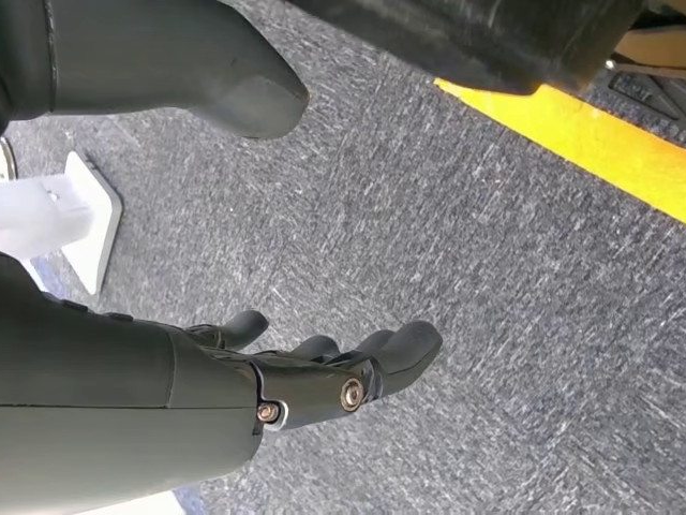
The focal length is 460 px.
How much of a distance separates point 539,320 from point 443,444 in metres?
0.260

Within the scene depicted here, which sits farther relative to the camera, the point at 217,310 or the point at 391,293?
the point at 217,310

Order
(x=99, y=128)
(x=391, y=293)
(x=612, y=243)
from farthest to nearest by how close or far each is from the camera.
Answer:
(x=99, y=128) > (x=391, y=293) > (x=612, y=243)

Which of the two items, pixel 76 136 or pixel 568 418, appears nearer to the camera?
pixel 568 418

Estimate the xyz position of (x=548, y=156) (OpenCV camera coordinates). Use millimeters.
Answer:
(260, -129, 607)

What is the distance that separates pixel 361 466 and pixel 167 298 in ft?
2.041

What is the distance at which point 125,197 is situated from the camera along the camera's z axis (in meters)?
1.178

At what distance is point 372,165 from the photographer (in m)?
0.753

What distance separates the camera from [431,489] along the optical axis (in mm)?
767

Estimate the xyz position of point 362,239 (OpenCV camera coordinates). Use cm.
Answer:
(3.1, -2.9, 78.2)

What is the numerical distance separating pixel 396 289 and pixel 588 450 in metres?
0.339

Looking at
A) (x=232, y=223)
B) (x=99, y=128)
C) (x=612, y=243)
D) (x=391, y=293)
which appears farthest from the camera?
(x=99, y=128)

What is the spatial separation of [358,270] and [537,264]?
0.933 ft

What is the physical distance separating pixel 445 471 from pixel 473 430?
3.70 inches

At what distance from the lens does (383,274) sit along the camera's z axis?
2.522ft

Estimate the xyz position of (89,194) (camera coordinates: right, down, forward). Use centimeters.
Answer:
(-68.0, -16.8, 118.7)

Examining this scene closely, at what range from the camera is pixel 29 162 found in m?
1.496

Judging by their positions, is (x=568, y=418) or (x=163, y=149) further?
(x=163, y=149)

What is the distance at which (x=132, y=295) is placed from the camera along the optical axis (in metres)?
1.223

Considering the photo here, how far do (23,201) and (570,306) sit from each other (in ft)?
3.879

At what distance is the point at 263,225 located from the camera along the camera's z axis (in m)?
0.908

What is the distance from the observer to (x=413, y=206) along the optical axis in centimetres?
72.2

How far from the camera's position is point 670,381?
0.565 meters
